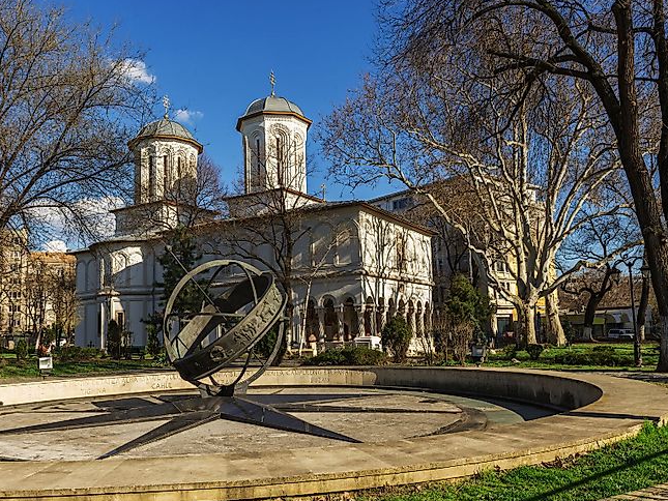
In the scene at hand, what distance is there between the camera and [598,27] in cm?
1465

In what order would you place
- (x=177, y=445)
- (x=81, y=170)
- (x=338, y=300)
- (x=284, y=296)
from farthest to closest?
(x=338, y=300) > (x=81, y=170) > (x=284, y=296) > (x=177, y=445)

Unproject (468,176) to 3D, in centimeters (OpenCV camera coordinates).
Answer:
(663, -364, 3161)

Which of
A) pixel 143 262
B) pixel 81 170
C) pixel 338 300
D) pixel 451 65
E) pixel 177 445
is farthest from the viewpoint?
pixel 143 262

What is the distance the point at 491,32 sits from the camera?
651 inches

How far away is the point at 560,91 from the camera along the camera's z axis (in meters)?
27.0

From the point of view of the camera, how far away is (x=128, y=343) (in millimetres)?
50820

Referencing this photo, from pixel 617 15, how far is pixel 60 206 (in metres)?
18.8

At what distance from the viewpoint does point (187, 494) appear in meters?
5.11

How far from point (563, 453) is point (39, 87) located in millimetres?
20810

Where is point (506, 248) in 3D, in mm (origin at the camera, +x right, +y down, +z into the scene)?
(9200, -72, 34074)

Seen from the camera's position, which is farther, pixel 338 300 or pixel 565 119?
pixel 338 300

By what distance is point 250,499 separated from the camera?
205 inches

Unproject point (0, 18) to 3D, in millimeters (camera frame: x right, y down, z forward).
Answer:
(-11382, -7931, 21637)

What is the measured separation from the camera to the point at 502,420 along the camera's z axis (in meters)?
11.5

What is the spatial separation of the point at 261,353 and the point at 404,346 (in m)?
5.67

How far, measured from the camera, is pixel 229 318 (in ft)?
41.0

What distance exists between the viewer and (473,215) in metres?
42.0

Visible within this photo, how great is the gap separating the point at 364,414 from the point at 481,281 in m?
47.6

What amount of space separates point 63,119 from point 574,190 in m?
22.5

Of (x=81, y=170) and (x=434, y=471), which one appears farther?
(x=81, y=170)

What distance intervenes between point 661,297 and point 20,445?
1329 cm

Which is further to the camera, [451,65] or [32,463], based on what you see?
[451,65]
